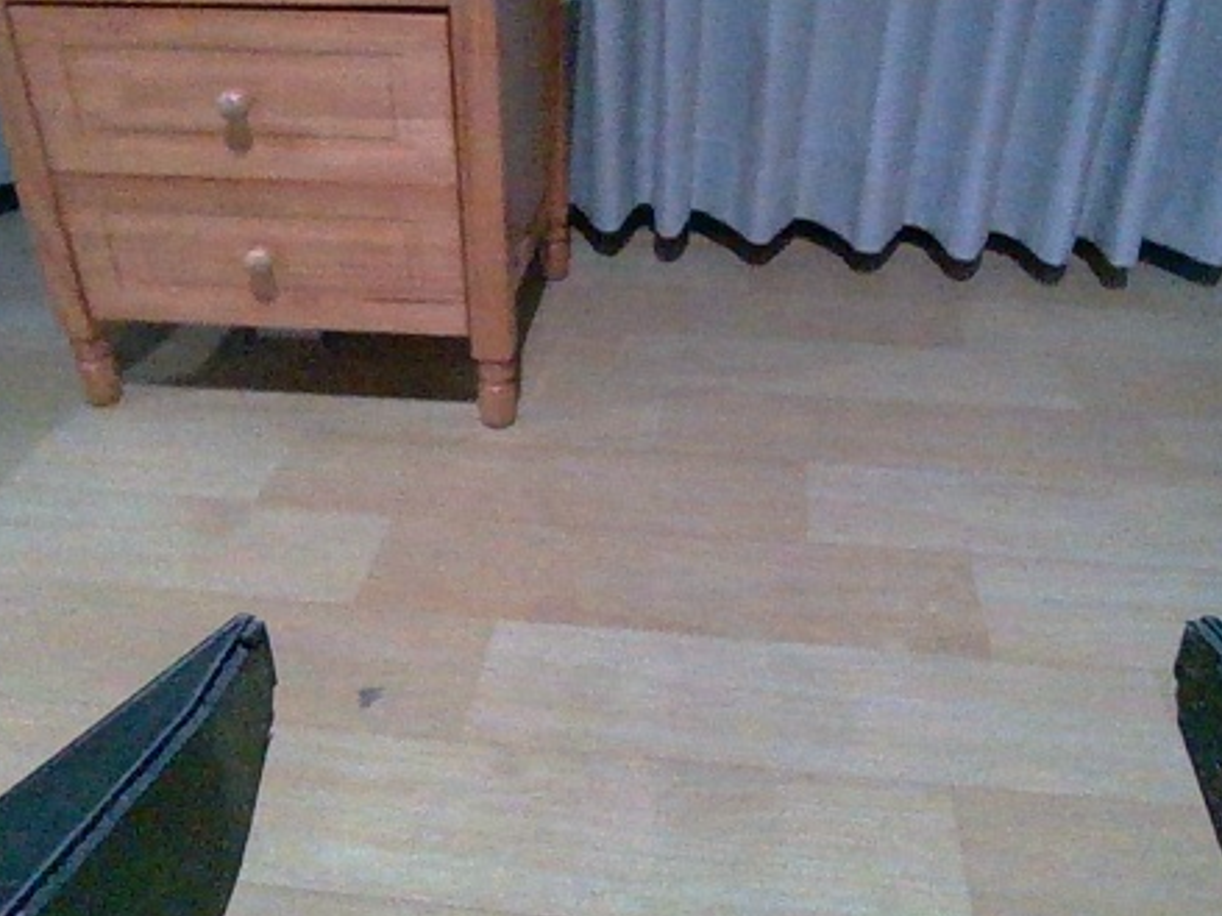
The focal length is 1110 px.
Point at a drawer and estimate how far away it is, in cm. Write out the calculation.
Pixel: (232, 93)
Edges: (30, 89), (450, 99)
Size in pixels = √((450 - 30)² + (99 - 89)²) = 420 px
Physical size ≈ 36.2 cm
Distance = focal length × physical size / size in pixels = 1110 × 36.2 / 420 = 95.7 cm
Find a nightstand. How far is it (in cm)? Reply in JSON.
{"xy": [276, 62], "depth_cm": 90.3}
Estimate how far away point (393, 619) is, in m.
0.889
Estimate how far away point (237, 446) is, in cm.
108.5
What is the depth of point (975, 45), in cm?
116.7
